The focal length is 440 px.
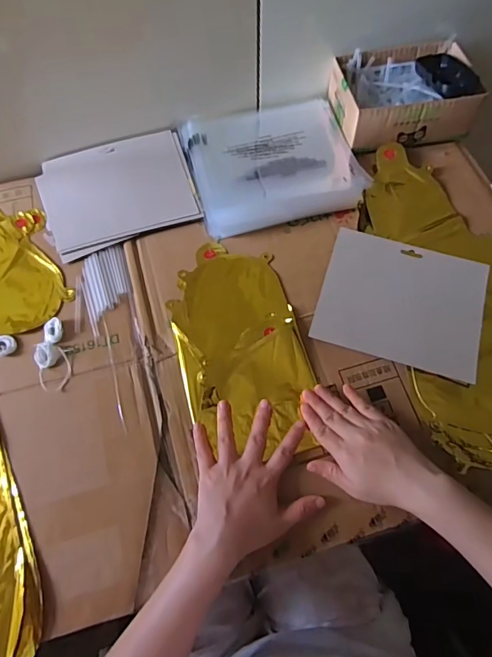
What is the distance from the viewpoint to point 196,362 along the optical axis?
0.518m

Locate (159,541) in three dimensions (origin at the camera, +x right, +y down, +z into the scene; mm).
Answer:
(-90, 219, 453)

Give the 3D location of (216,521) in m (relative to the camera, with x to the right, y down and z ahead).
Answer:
(-0.028, 0.184, 0.419)

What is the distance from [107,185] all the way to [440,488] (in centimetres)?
57.7

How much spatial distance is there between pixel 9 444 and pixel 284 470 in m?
0.306

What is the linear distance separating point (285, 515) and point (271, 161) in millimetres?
461

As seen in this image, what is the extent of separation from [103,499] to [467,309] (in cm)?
47.9

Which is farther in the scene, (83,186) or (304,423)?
(83,186)

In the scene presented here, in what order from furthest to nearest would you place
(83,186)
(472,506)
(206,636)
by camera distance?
(83,186)
(206,636)
(472,506)

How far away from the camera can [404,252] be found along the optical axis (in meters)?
0.575

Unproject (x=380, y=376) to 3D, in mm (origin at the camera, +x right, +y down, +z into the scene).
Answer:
(157, 56, 514)

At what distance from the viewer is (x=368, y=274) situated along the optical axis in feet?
1.853

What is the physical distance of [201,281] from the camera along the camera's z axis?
56.5 centimetres

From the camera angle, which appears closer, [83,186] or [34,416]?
[34,416]

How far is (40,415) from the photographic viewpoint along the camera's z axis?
501mm

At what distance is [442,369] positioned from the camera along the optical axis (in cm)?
51.4

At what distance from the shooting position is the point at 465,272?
1.829 ft

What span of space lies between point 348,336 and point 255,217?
0.208m

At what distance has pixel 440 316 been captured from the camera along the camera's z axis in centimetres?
54.5

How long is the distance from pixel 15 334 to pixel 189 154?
1.120 feet

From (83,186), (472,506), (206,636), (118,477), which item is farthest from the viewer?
(83,186)

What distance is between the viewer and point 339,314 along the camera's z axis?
54.0 centimetres
